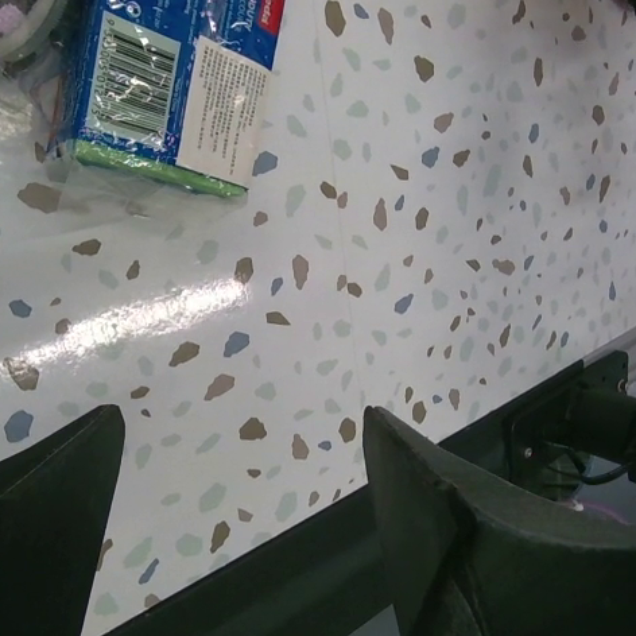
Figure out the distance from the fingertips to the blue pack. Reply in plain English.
Distance is 12.7 centimeters.

